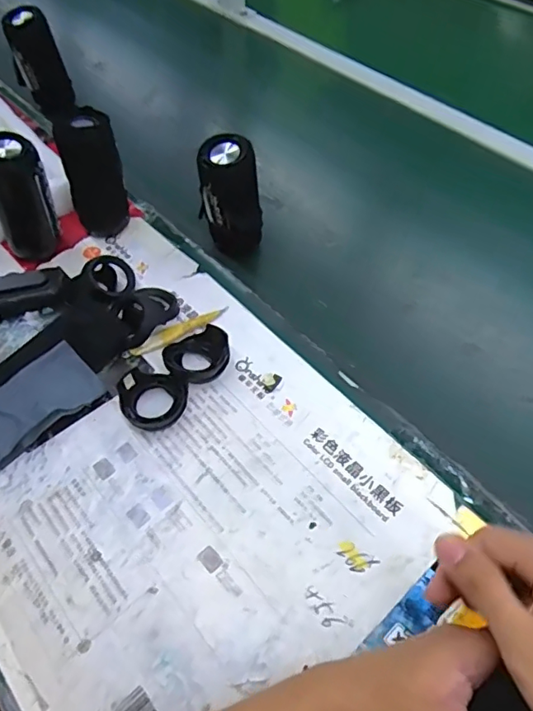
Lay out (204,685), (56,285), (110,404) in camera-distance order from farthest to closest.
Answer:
(56,285) > (110,404) > (204,685)

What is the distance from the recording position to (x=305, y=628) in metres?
0.42

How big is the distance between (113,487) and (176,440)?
71 mm

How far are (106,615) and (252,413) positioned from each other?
21.7 cm

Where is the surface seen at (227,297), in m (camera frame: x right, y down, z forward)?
(-0.046, -0.069, 0.617)

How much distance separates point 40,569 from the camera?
1.459 ft

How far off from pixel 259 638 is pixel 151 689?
0.09 meters

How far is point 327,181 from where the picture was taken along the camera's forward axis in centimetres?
88.0

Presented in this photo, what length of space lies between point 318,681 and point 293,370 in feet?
0.98

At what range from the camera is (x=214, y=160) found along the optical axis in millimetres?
585

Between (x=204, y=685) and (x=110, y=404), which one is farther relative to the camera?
(x=110, y=404)

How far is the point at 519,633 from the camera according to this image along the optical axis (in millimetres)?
254

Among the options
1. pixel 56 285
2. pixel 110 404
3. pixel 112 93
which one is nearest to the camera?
pixel 110 404

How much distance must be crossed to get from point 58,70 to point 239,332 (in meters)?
0.61

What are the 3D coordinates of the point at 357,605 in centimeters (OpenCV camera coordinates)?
(7.4, 20.1, 42.2)

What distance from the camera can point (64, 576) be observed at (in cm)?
44.1

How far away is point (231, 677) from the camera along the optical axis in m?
0.40

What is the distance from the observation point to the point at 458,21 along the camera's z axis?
4.362ft

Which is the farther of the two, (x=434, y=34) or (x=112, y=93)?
(x=434, y=34)

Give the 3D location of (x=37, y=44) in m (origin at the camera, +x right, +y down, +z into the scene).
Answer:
(-0.362, -0.492, 0.826)

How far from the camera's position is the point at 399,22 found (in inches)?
53.06

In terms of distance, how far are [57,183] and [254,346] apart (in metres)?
0.35

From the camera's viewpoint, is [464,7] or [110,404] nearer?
[110,404]
